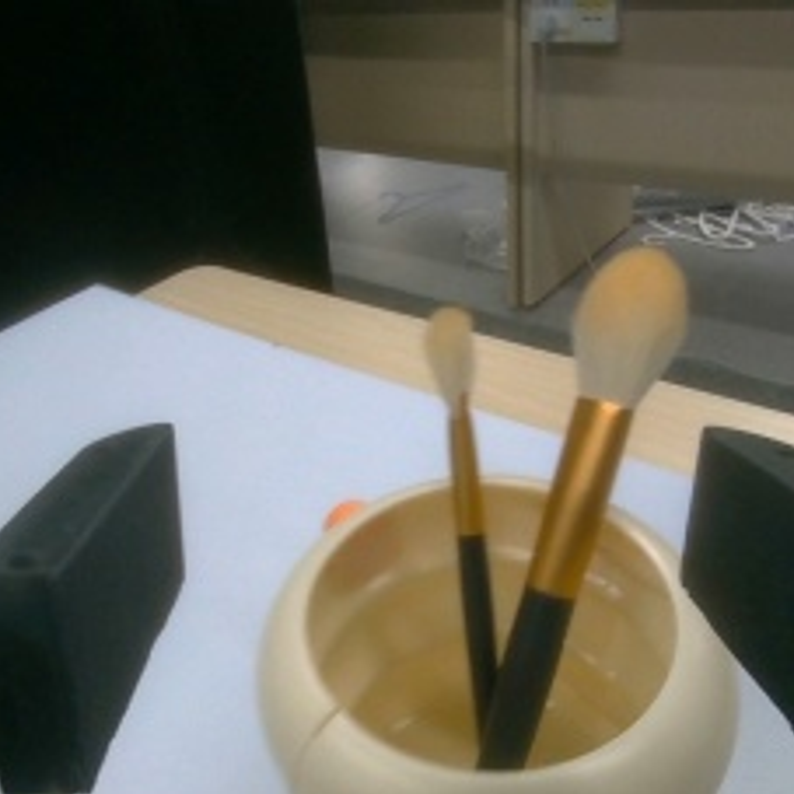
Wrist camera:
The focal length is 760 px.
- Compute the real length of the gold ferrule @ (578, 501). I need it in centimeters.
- About 4.4 cm, I think.
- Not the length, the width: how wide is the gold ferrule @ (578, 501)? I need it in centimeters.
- I'd estimate 1.3 cm.
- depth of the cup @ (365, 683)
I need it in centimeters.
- I'd say 20.5 cm.
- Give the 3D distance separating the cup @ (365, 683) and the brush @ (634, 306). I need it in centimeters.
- Around 11.9 cm, point to point.
